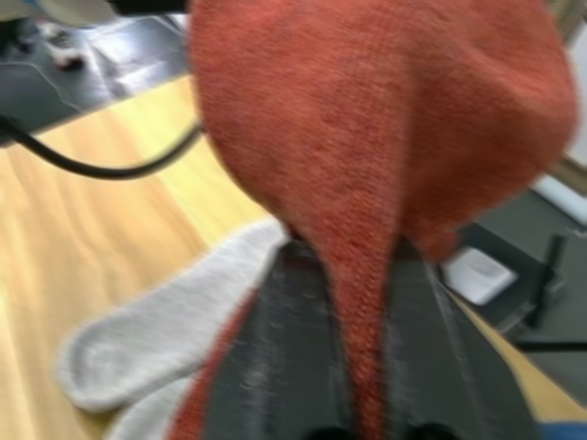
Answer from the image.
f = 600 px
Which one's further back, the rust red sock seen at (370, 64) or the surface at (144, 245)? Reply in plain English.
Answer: The surface at (144, 245).
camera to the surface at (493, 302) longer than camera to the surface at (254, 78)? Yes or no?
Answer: yes
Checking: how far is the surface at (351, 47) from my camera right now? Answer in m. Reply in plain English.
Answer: About 0.087 m from the camera.
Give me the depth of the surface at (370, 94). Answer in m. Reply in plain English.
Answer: Roughly 0.083 m.
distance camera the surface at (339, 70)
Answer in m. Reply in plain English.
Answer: Depth: 0.086 m.
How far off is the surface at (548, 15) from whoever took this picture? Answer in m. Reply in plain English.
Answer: 0.123 m or so.
